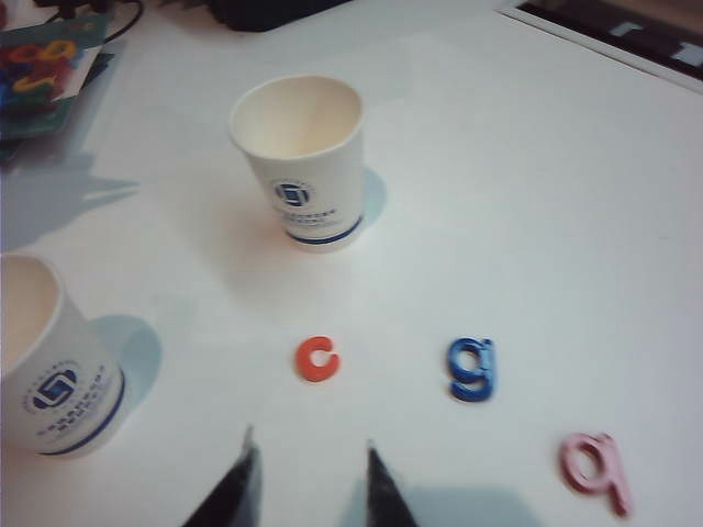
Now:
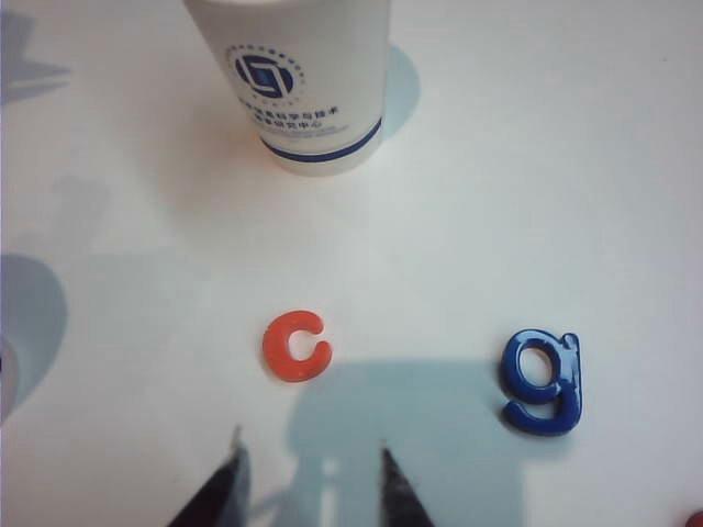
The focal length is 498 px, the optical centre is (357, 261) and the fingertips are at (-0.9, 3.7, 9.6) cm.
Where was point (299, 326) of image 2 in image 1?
[317, 347]
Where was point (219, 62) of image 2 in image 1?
[263, 188]
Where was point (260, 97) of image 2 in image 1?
[288, 206]
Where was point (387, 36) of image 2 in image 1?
[361, 162]
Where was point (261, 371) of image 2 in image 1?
[294, 377]
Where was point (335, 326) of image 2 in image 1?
[341, 345]
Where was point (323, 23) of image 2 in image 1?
[327, 165]
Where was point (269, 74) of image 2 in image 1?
[296, 193]
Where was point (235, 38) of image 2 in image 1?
[277, 175]
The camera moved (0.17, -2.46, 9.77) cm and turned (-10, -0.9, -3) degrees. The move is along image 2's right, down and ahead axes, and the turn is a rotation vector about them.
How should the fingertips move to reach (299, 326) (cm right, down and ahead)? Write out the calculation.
Same point in image 1: (317, 347)
Lens distortion: small
With the camera's turn undone = (317, 347) rotated by (10, 0.9, 3) degrees = (323, 257)
Shift in y = 257 - 326 = -69 px
Pixels from centre = 257 - 261 = -4 px
Depth = (focal length × move down - pixels from centre × move ahead) / shift = (498 × (-2.46) - (-4) × 9.77) / (-69) = (-1225.08 - (-39.08)) / (-69) = -1186 / (-69) = 17.2 cm
Right of the camera = (x - centre x) × depth / focal length = (299 - 357) × 17.2 / 498 = -2.0 cm
Down from the camera = (y - centre y) × depth / focal length = (326 - 261) × 17.2 / 498 = 2.2 cm
From the fingertips = (right, down, depth) - fingertips = (-2.0, 2.2, 17.2) - (-0.9, 3.7, 9.6) = (-1.1, -1.5, 7.6) cm
Between the fingers? no
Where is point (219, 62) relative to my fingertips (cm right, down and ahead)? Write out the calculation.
Same point in image 1: (263, 188)
Lens distortion: small
With the camera's turn undone = (263, 188) rotated by (10, 0.9, 3) degrees = (274, 91)
Shift in x = 274 - 219 = 55 px
Pixels from centre = 274 - 357 = -83 px
Depth = (focal length × move right - pixels from centre × move ahead) / shift = (498 × 0.17 - (-83) × 9.77) / 55 = (84.66 - (-810.91)) / 55 = 895.57 / 55 = 16.3 cm
Right of the camera = (x - centre x) × depth / focal length = (219 - 357) × 16.3 / 498 = -4.5 cm
Down from the camera = (y - centre y) × depth / focal length = (62 - 261) × 16.3 / 498 = -6.5 cm
From the fingertips = (right, down, depth) - fingertips = (-4.5, -6.5, 16.3) - (-0.9, 3.7, 9.6) = (-3.6, -10.2, 6.7) cm
Between the fingers? no
